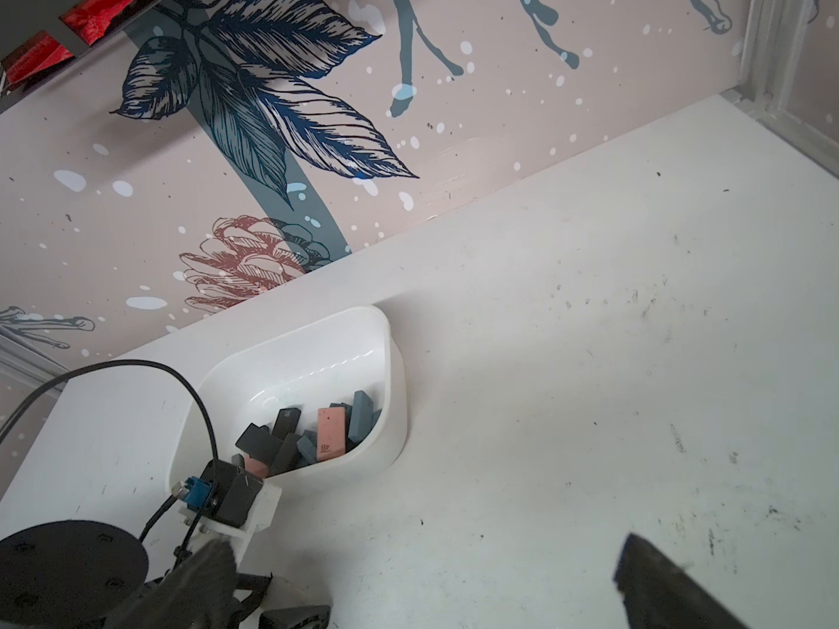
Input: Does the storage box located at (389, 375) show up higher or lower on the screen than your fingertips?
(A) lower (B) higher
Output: B
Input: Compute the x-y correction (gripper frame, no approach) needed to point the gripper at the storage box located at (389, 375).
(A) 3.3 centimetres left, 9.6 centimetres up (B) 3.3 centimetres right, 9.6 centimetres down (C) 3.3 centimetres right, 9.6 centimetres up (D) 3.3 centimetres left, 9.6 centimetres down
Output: D
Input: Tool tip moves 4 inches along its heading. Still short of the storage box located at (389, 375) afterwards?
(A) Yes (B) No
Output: A
